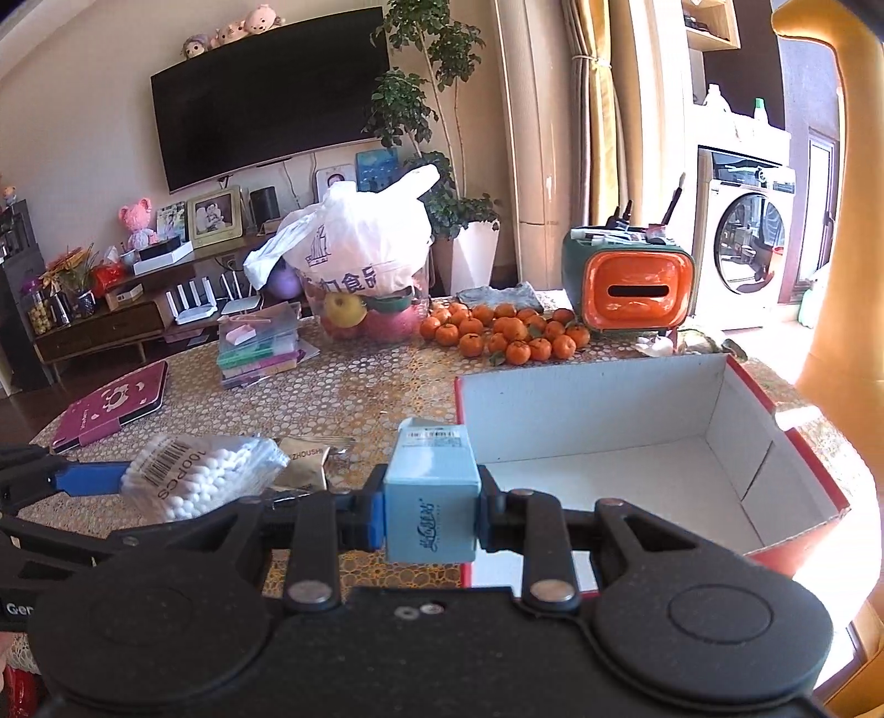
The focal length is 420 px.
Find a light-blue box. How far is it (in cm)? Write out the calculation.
Location: (431, 482)
Edges: (384, 491), (479, 491)
Size in pixels = 479 - 384 = 95 px
True size ≈ 2.7 cm
Depth = focal length × true size / size in pixels = 420 × 2.7 / 95 = 11.9 cm
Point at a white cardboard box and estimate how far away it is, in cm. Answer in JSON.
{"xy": [679, 437], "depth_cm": 38.6}
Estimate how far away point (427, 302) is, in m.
0.666
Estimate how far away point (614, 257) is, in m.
0.521
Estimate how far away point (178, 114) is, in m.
1.415
